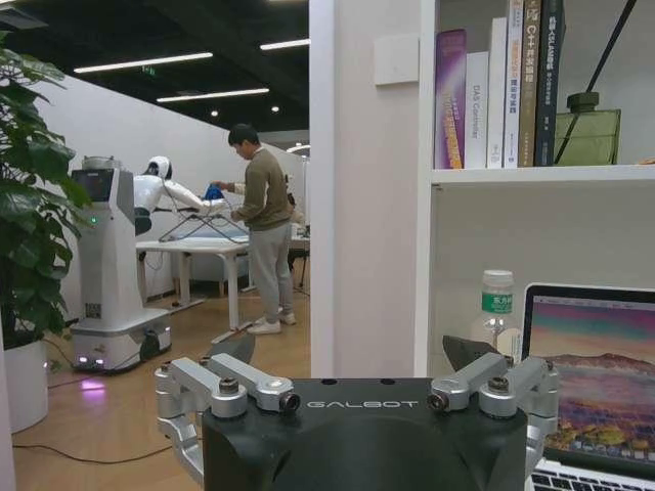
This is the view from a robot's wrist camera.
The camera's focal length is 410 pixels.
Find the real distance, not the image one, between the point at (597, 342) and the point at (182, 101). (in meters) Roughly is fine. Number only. 7.51
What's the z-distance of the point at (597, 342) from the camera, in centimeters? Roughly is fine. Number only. 41
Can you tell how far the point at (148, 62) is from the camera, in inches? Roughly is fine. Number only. 251
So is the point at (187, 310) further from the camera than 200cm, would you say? Yes.
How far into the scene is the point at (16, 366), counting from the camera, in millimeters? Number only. 1849
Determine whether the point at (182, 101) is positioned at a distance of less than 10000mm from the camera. Yes.
